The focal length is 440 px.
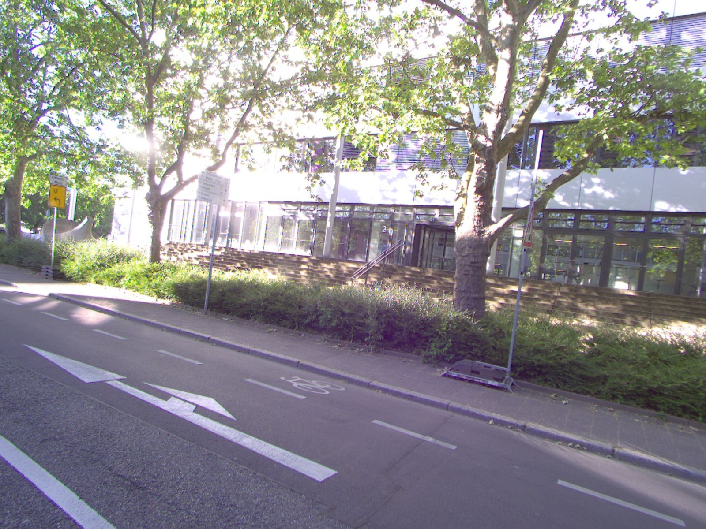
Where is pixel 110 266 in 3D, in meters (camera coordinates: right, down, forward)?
(-8.24, 0.08, 14.46)

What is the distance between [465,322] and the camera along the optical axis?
836 centimetres

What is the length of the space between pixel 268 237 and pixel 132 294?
15336 millimetres

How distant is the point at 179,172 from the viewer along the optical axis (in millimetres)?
15241

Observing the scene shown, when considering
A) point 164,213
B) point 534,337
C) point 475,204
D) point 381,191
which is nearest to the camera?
point 534,337

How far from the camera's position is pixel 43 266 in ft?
51.3

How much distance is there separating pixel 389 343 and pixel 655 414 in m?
4.39

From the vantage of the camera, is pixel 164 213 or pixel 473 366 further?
pixel 164 213

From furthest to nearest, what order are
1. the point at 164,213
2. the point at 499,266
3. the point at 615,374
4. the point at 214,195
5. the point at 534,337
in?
the point at 499,266
the point at 164,213
the point at 214,195
the point at 534,337
the point at 615,374

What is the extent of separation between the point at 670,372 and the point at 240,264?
56.4 feet

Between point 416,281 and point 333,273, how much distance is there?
3.59 meters

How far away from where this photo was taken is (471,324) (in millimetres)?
8207

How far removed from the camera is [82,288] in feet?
43.6

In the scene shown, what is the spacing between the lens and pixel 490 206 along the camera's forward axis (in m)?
8.82

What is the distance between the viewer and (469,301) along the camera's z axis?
28.6ft

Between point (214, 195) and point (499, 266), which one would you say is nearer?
point (214, 195)

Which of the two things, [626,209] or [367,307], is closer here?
[367,307]

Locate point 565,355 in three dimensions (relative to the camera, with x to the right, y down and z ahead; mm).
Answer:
(3623, 1492, 7560)

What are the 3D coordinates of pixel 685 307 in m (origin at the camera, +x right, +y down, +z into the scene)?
(9.70, 1.22, 13.09)

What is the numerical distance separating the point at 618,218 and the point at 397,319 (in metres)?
18.7

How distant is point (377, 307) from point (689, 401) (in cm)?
516

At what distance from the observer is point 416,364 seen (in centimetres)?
819

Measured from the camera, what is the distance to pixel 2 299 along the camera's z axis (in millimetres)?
9760
